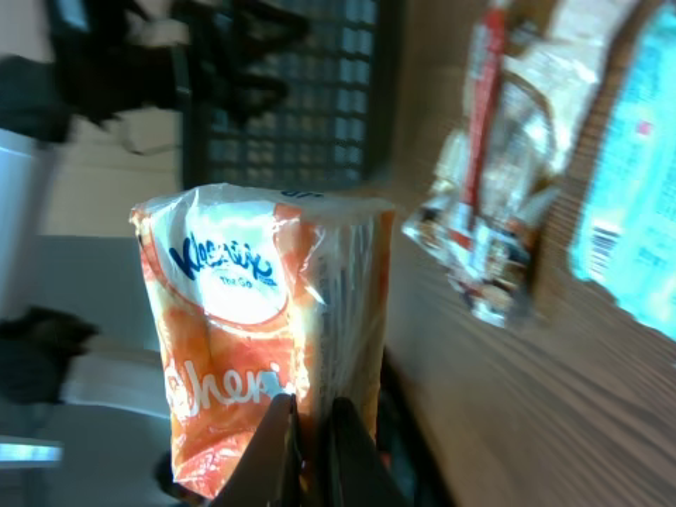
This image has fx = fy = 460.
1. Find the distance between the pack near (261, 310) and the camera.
95 millimeters
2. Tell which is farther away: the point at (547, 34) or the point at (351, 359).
the point at (547, 34)
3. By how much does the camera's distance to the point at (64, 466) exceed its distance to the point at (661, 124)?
2785 millimeters
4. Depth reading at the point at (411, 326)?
507 millimeters
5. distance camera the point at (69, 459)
2959 millimeters
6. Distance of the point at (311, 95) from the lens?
579 millimeters
